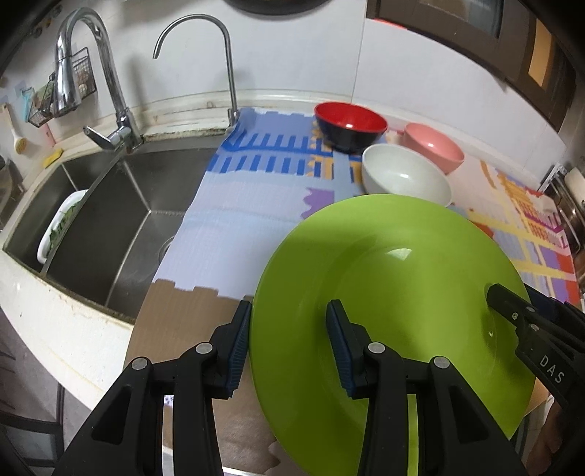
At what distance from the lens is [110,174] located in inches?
14.09

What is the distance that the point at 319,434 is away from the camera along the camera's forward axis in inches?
3.26

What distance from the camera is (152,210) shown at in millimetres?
526

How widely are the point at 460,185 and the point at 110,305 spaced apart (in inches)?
30.34

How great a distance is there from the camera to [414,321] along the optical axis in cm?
13.6

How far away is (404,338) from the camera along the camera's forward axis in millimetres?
130

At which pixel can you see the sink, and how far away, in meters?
[110, 219], 0.384 meters

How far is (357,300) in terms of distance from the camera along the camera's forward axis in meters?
0.141

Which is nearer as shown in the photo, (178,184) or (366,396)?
(366,396)

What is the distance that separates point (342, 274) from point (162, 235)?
0.490 metres

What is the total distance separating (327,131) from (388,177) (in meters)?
0.111

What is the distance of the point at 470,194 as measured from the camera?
311 mm

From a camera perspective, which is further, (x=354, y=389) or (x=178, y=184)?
(x=178, y=184)

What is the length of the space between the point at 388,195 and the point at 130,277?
1.734 feet

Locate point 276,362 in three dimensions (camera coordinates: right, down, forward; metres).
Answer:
(-0.006, 0.055, 0.100)

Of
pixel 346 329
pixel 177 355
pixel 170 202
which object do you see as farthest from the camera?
pixel 170 202

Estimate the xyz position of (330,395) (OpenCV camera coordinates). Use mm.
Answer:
(21, 76, 99)

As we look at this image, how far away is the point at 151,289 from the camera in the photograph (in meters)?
0.203
